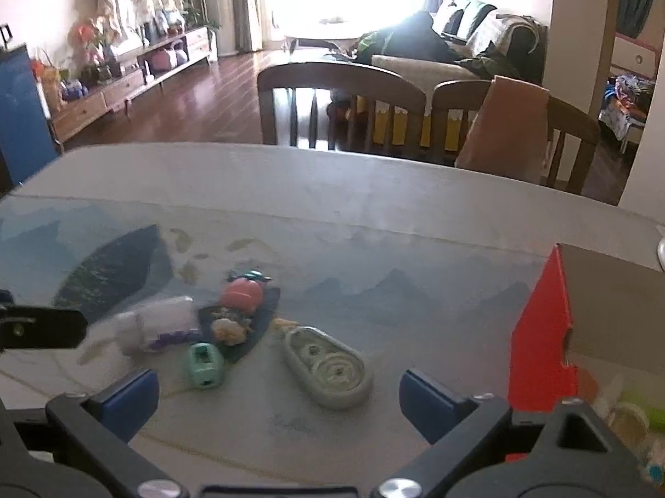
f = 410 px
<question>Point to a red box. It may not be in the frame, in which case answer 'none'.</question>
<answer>(x=619, y=343)</answer>
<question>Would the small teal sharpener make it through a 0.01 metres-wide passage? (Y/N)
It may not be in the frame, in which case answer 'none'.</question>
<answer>N</answer>
